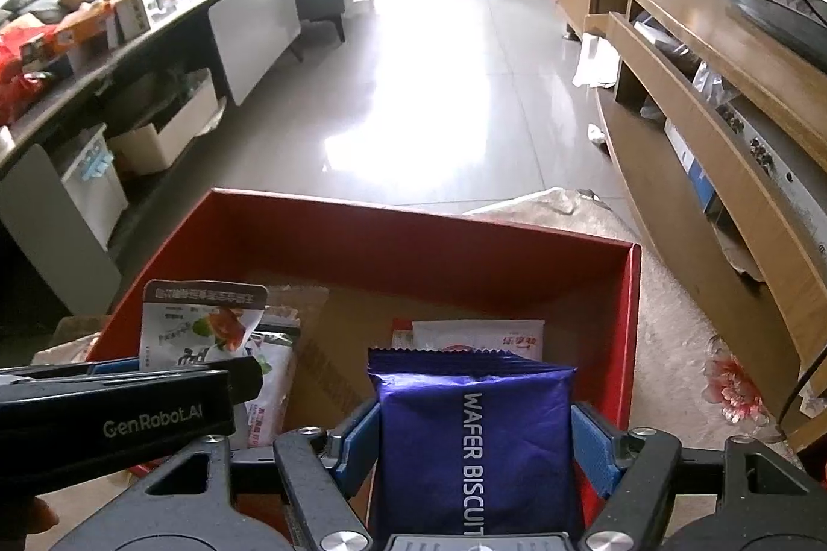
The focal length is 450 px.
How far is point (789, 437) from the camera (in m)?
0.331
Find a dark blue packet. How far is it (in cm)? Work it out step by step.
Location: (475, 428)
Endpoints: (381, 442), (571, 443)
Apparent span = √((571 − 381)² + (443 − 442)²) = 190 px
Actual span ≈ 5.4 cm
Distance = focal length × actual span / apparent span = 450 × 5.4 / 190 = 12.8 cm
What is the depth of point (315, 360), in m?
0.251
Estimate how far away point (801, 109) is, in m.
0.251
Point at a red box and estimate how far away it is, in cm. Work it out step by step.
Location: (385, 262)
Endpoints: (358, 391), (382, 207)
Apparent span = √((382 − 358)² + (391 − 207)²) = 186 px
Actual span ≈ 10.2 cm
Distance = focal length × actual span / apparent span = 450 × 10.2 / 186 = 24.7 cm
